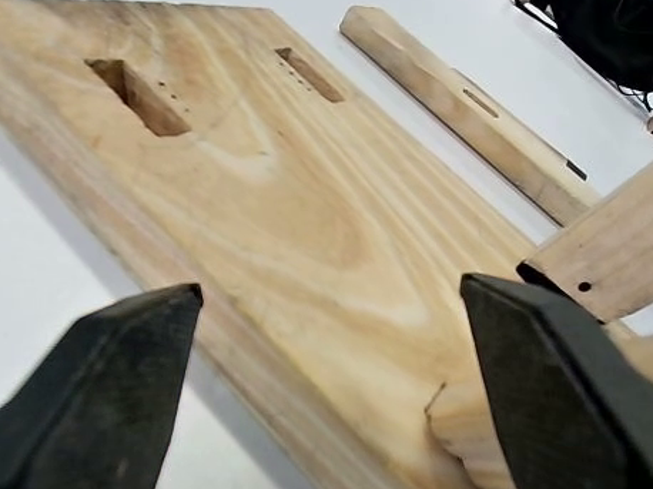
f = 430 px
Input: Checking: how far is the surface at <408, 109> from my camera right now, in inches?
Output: Its depth is about 12.9 in.
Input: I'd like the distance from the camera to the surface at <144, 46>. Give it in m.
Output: That's 0.172 m.
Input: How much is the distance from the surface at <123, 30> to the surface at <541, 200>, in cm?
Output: approx 28.1 cm
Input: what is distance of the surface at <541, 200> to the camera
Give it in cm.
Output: I'd say 32.0 cm.
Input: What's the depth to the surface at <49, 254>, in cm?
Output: 12.4 cm from the camera.
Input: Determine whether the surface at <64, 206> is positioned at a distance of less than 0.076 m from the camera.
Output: no
